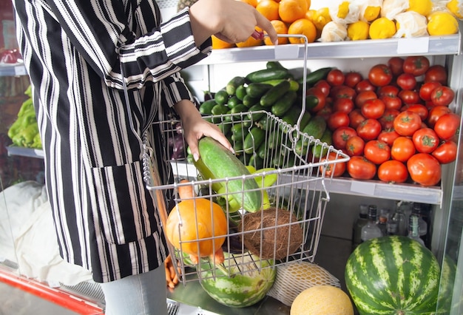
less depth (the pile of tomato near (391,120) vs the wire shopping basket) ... the wire shopping basket
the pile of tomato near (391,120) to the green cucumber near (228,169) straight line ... 90.5 cm
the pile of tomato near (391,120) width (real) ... 41.4 cm
